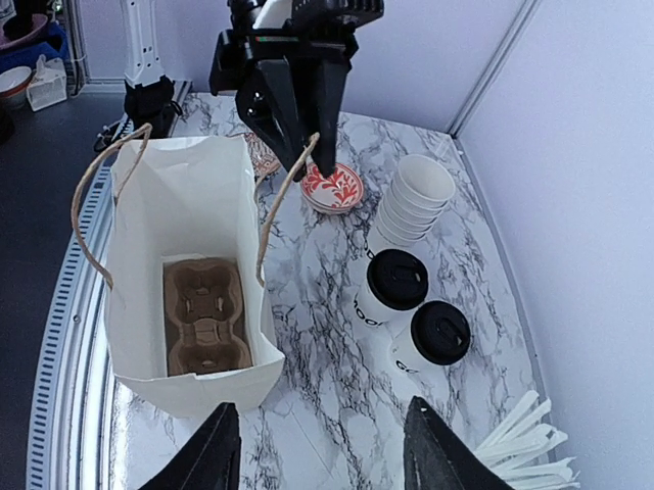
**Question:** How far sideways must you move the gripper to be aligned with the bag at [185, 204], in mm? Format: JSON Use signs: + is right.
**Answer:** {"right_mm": -147}

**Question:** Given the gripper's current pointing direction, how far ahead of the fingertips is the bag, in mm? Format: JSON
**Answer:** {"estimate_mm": 291}

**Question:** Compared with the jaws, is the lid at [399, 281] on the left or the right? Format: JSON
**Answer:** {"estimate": "right"}

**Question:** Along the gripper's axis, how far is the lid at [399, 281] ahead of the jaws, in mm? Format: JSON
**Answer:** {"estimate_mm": 319}

